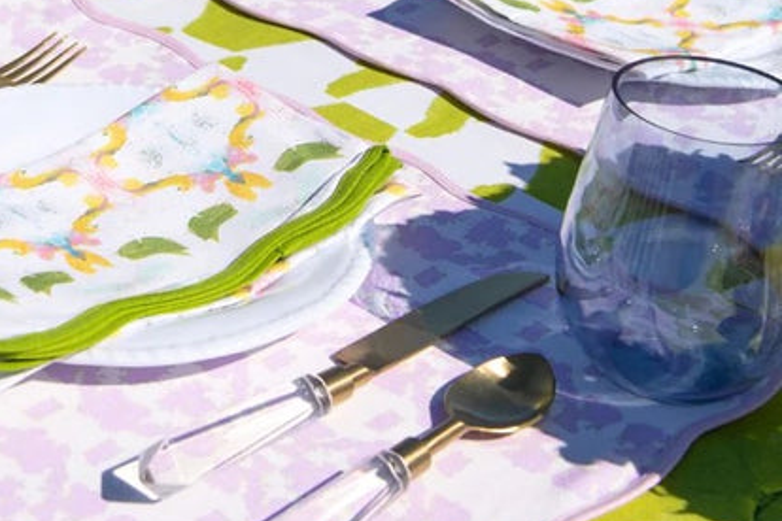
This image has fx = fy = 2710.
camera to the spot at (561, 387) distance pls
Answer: Roughly 114.6 centimeters from the viewpoint.
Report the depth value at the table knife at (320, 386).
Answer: 112.3 centimeters or so.
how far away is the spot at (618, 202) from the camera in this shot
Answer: Looks like 110.2 centimeters.
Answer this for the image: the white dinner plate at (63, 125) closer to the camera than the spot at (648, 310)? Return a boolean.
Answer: false
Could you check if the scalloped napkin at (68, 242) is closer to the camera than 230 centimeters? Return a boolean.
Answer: true
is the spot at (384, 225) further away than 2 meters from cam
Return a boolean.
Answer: false
